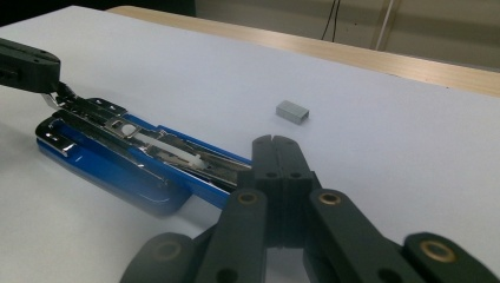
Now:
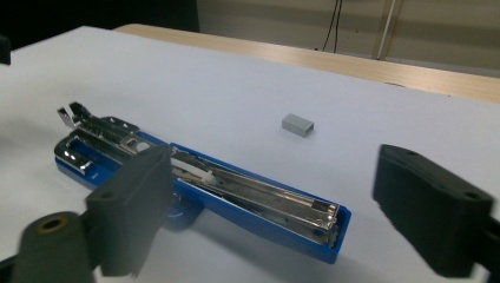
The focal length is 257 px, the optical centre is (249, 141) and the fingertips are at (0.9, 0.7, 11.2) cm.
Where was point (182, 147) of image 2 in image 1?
[169, 130]
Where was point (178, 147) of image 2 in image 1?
[166, 130]
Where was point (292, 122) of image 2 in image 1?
[286, 108]
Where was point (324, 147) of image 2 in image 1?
[319, 136]
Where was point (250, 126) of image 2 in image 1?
[243, 112]
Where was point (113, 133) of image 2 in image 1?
[99, 115]
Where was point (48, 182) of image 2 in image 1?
[29, 163]
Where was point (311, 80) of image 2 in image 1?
[309, 67]
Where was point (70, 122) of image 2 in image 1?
[52, 102]
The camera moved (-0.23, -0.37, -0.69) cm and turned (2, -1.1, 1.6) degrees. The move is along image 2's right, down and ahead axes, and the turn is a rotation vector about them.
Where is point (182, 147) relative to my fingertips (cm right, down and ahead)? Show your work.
In image 1: (169, 130)
Lens distortion: small
Corrected for the turn = (169, 130) rotated by (-2, 1.1, -1.6) degrees = (174, 141)
Shift in x = 174 − 182 = -8 px, too small to triangulate
Estimated depth ≈ 16.1 cm
Right of the camera = (x − centre x) × depth ÷ focal length = (182 − 249) × 16.1 ÷ 257 = -4.2 cm
Down from the camera = (y − centre y) × depth ÷ focal length = (147 − 141) × 16.1 ÷ 257 = 0.4 cm
From the fingertips = (right, down, depth) − fingertips = (-4.2, 0.4, 16.1) − (0.9, 0.7, 11.2) = (-5.1, -0.3, 4.9) cm
Between the fingers? no
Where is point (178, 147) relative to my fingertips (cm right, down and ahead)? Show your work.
In image 1: (166, 130)
Lens distortion: small
Corrected for the turn = (166, 130) rotated by (-2, 1.1, -1.6) degrees = (171, 141)
Shift in x = 171 − 178 = -7 px, too small to triangulate
Estimated depth ≈ 16.1 cm
Right of the camera = (x − centre x) × depth ÷ focal length = (178 − 249) × 16.1 ÷ 257 = -4.4 cm
Down from the camera = (y − centre y) × depth ÷ focal length = (147 − 141) × 16.1 ÷ 257 = 0.4 cm
From the fingertips = (right, down, depth) − fingertips = (-4.4, 0.4, 16.1) − (0.9, 0.7, 11.2) = (-5.3, -0.3, 4.9) cm
Between the fingers? no
